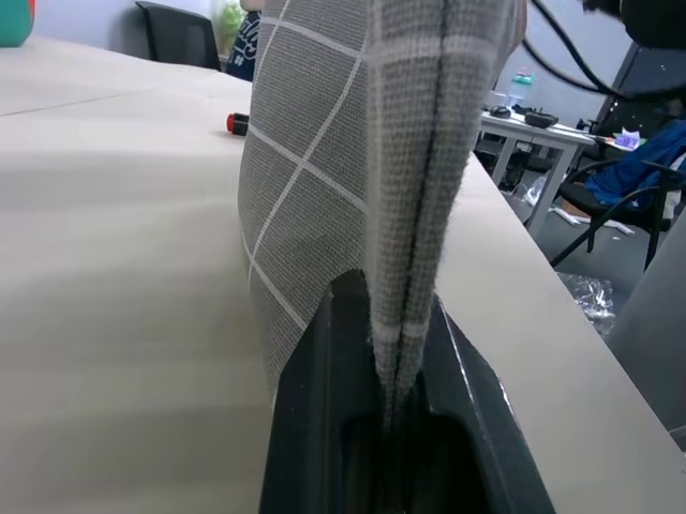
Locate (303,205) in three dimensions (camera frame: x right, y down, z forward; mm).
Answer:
(-11, -15, 115)

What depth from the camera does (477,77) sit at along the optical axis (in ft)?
0.193

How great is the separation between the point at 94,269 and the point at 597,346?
25.0 cm

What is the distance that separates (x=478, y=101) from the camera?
0.196 feet

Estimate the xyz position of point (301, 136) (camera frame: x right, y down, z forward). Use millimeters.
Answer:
(-12, -34, 119)

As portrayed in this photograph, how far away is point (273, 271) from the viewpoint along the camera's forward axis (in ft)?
0.397

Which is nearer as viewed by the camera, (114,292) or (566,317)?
(114,292)

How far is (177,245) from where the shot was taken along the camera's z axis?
0.697 feet

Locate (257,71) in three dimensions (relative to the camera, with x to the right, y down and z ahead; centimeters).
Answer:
(-2.9, -6.4, 14.3)

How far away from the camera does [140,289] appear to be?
0.575 feet

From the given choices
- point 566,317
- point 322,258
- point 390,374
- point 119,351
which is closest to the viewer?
point 390,374

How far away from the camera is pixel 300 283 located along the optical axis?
0.110 m

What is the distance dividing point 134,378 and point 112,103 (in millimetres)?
393

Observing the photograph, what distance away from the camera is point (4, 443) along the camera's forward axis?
10.9cm

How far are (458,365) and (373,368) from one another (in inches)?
0.50

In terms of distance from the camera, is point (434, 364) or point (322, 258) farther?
point (322, 258)

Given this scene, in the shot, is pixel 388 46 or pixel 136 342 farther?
pixel 136 342

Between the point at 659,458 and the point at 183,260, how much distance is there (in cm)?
21.6

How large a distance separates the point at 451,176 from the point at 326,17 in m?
0.077

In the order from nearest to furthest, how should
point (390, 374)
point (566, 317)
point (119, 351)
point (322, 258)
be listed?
1. point (390, 374)
2. point (322, 258)
3. point (119, 351)
4. point (566, 317)

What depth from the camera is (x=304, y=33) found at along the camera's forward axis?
0.120m

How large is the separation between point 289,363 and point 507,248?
282mm

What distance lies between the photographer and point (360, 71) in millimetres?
102
